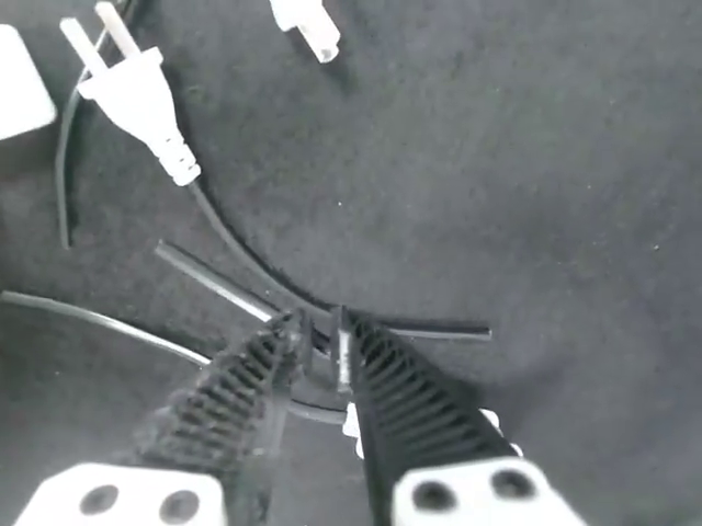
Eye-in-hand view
- I'd like to know which is nearer the camera: the spot at (502, 334) or the spot at (592, 125).
- The spot at (592, 125).
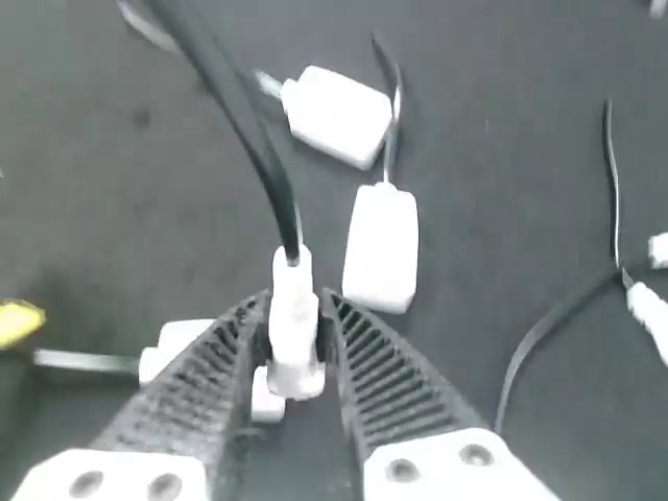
- I'd like to know which is nearer the camera: the spot at (497, 154) or the white outlet socket located at (180, 335).
- The white outlet socket located at (180, 335).
